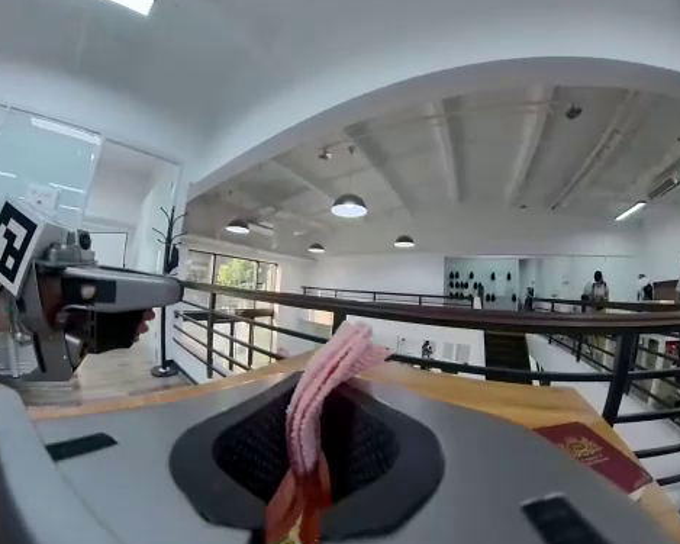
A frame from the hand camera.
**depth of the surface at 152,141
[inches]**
Around 62.8 inches.

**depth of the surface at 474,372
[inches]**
Around 28.7 inches.

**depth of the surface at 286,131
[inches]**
Around 52.6 inches.

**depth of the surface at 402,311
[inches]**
Around 36.0 inches.

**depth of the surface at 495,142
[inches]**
Around 116.7 inches.

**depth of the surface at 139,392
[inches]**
Around 49.4 inches.

